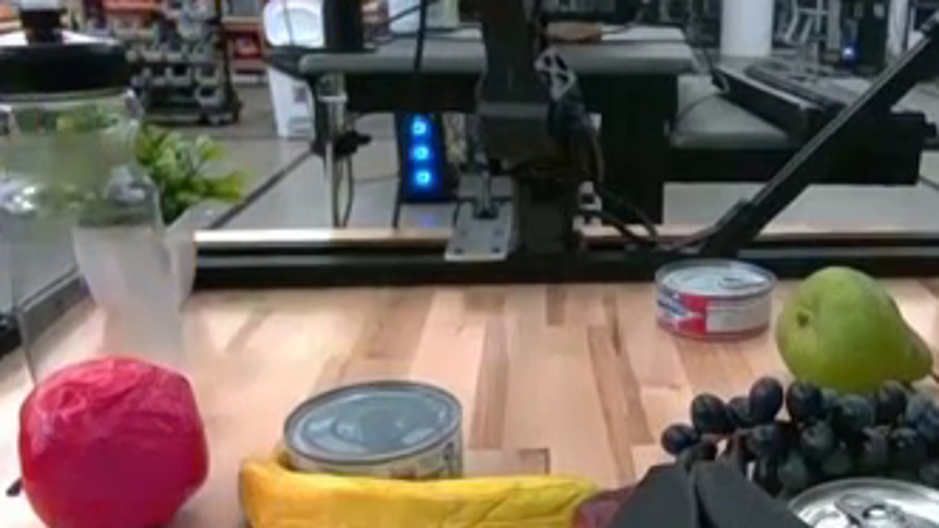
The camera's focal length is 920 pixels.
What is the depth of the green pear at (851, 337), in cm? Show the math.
Real size ~ 7.0 cm
Edges: (798, 376), (894, 307)
Size in pixels = sqrt((894 - 798)**2 + (376 - 307)**2) = 118 px
Distance from the camera = focal length * real size / size in pixels = 920 * 7.0 / 118 = 54.6 cm
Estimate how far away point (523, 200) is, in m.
0.757
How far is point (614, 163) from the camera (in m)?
1.052
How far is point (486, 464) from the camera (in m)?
0.479
